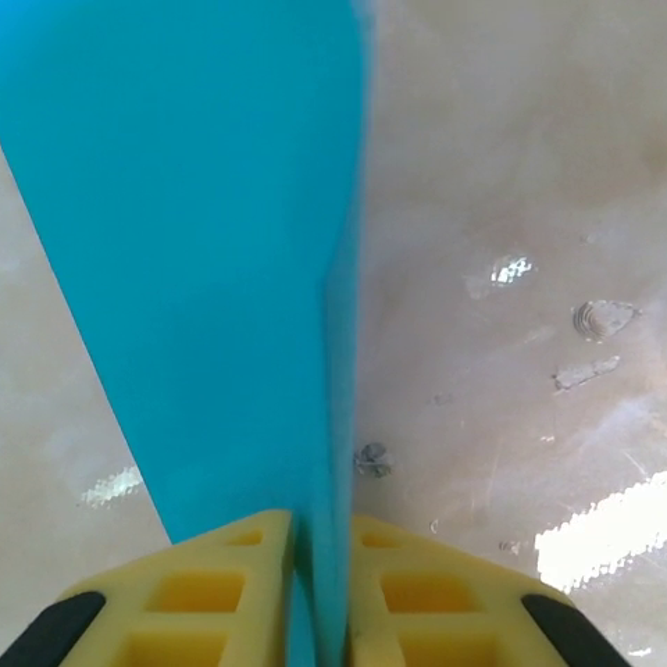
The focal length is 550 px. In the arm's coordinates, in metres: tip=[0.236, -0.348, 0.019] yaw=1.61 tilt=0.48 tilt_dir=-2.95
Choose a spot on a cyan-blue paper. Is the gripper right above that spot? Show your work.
Cyan-blue paper: at (181, 138)
Spot straight below the gripper: (317, 520)
Gap right in the picture ≈ -0.027 m
Gap up in the picture ≈ 0.073 m
Picture right, in the arm's axes = (cos(yaw), sin(yaw)) = (cos(1.61), sin(1.61)) = (-0.039, 0.999)
Picture up, in the arm's axes = (-sin(yaw), cos(yaw)) = (-0.999, -0.039)
Move = gap right * picture right + gap up * picture up = -0.027 * (-0.039, 0.999) + 0.073 * (-0.999, -0.039) = (-0.072, -0.030) m
New position = tip + move = (0.236, -0.348) + (-0.072, -0.030) = (0.164, -0.378) m
Length of the move = sqrt((-0.072)^2 + (-0.030)^2) = 0.078 m
Lined up (within 0.02 m)? 0.078 >= 0.02, so no
